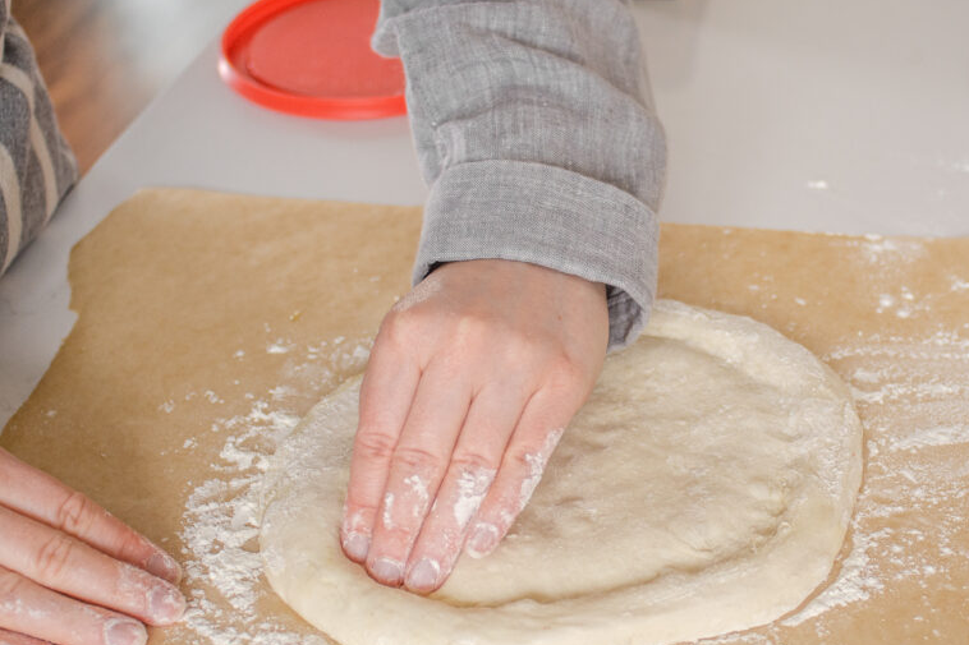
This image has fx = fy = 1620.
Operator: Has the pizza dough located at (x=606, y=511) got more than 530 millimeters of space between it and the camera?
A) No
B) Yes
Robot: B)
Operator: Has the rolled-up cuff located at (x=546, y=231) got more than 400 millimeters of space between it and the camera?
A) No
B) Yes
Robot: B)
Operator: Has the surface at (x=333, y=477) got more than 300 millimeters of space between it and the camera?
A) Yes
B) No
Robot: A)
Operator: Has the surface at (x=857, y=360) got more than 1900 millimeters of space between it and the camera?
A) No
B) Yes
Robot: A)
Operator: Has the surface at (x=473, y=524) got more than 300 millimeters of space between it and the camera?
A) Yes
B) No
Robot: A)
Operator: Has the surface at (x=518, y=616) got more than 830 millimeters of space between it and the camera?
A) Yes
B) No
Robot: B)
